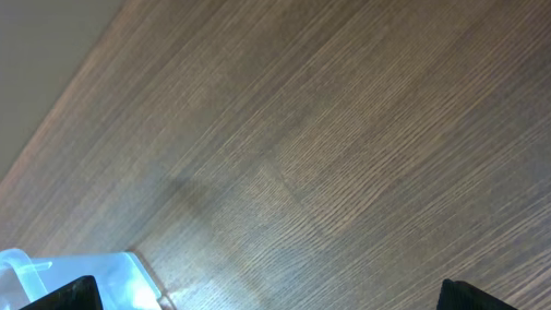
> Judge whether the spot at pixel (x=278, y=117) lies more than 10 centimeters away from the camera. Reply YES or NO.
YES
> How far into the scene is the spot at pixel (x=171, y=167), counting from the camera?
approximately 40.5 centimeters
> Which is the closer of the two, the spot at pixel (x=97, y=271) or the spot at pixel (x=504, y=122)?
the spot at pixel (x=504, y=122)
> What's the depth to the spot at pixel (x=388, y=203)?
approximately 30.8 centimeters
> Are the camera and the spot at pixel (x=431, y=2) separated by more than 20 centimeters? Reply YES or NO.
YES
